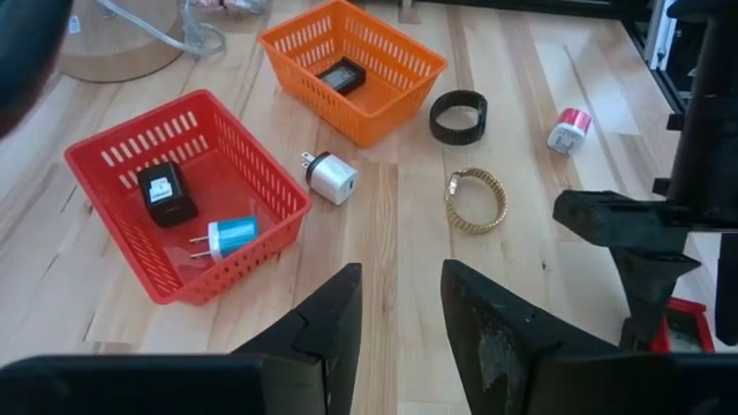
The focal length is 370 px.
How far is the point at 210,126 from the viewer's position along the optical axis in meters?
0.324

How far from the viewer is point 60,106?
36.3 cm

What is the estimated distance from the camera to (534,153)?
0.372 meters

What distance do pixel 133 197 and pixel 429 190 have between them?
25.2 centimetres

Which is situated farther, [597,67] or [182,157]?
[597,67]

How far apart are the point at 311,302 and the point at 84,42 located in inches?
17.55

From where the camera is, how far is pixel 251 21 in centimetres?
46.0

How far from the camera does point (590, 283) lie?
300 millimetres

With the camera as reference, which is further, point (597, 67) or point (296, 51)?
point (597, 67)

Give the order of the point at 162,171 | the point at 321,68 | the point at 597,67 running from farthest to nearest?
the point at 597,67, the point at 321,68, the point at 162,171

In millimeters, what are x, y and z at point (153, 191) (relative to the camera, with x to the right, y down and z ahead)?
(-162, -14, 277)

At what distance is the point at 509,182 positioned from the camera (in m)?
0.351

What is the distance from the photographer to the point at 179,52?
0.408 meters

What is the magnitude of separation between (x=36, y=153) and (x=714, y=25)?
0.505 metres

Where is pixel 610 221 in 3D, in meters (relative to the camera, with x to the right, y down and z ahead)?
(0.126, 0.006, 0.196)

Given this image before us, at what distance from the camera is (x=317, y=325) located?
0.220ft

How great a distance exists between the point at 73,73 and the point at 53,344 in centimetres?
28.2

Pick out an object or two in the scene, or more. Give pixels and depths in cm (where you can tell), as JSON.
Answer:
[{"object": "orange basket", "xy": [381, 58], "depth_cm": 39.7}, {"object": "gold bracelet", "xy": [475, 198]}, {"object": "white plug", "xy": [332, 179], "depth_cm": 30.3}, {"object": "red basket", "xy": [115, 161], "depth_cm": 29.0}, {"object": "black band", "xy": [459, 115]}]
